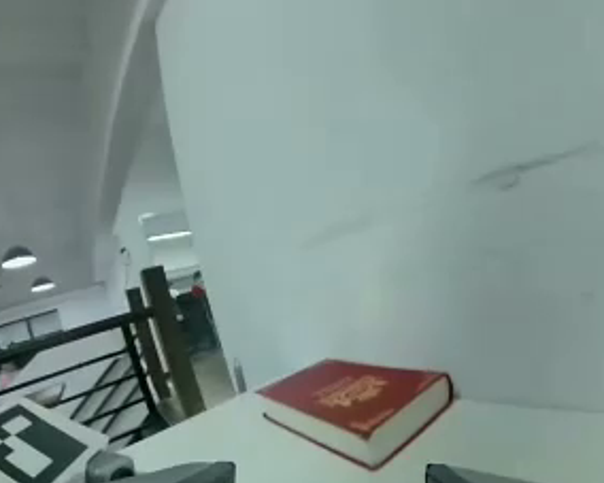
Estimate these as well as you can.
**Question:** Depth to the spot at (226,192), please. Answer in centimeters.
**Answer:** Approximately 85.2 centimeters.

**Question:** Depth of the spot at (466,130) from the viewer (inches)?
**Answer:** Approximately 14.1 inches.

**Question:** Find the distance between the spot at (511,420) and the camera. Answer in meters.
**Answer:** Approximately 0.294 meters.

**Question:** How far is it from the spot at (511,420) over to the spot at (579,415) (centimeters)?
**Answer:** Approximately 8.1 centimeters.

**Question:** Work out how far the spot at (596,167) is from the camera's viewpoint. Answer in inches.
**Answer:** Approximately 9.8 inches.

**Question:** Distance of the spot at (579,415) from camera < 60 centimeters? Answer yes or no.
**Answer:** Yes.

